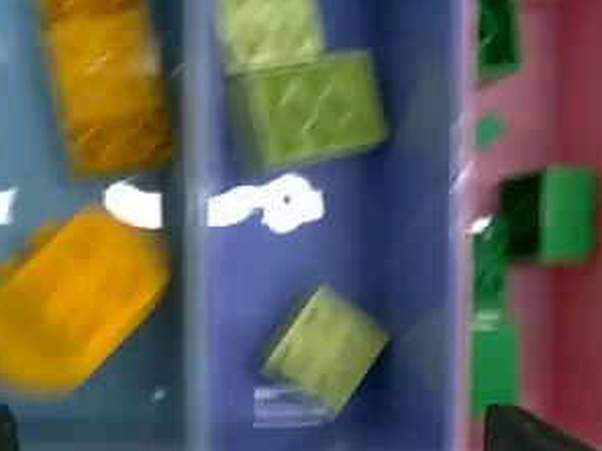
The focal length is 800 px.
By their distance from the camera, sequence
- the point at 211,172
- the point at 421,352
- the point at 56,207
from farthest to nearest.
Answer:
1. the point at 56,207
2. the point at 421,352
3. the point at 211,172

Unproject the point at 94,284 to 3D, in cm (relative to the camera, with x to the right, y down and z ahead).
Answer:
(-5.9, 1.7, 22.7)

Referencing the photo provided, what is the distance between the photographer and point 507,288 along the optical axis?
309 mm

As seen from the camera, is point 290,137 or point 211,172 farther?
point 290,137

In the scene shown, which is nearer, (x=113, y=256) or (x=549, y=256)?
(x=113, y=256)

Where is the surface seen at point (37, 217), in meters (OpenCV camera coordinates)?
(-0.090, -0.003, 0.273)

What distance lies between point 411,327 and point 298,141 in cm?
7.2

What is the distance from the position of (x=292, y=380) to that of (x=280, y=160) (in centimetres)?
7.4

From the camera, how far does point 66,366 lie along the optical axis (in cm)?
24.0

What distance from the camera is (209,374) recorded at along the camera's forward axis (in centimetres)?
21.6

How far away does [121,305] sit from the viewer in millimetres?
229

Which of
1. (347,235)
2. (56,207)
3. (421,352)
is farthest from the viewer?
(347,235)

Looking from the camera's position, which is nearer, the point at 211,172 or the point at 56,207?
the point at 211,172

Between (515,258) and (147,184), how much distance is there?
0.136 meters

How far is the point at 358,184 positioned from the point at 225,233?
0.172 feet

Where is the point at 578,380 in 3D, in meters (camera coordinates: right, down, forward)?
(0.104, 0.058, 0.296)

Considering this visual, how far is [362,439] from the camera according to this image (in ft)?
0.816

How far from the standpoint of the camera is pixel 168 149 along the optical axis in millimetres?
268

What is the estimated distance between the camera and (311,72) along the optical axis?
10.92 inches

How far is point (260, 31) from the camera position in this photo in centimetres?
27.6

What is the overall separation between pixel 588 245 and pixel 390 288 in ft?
0.236

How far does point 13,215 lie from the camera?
27.1cm

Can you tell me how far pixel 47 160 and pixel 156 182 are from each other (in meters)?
0.037
